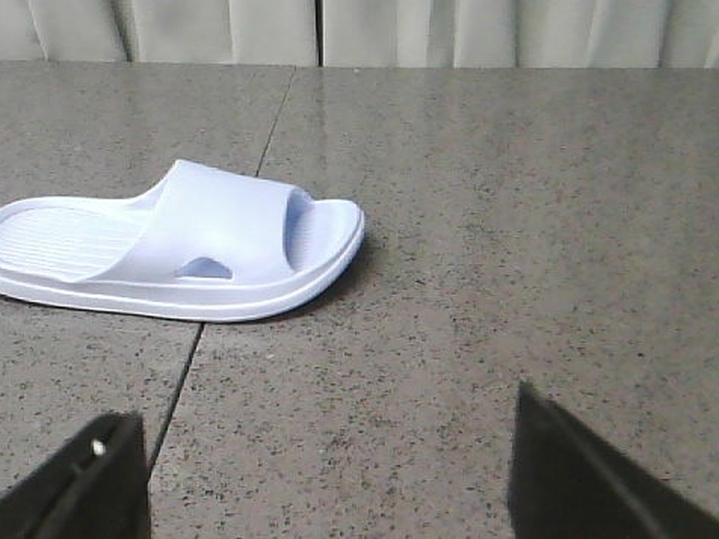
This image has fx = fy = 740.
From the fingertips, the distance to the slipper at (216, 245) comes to 0.308 metres.
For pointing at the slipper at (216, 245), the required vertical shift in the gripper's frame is down.
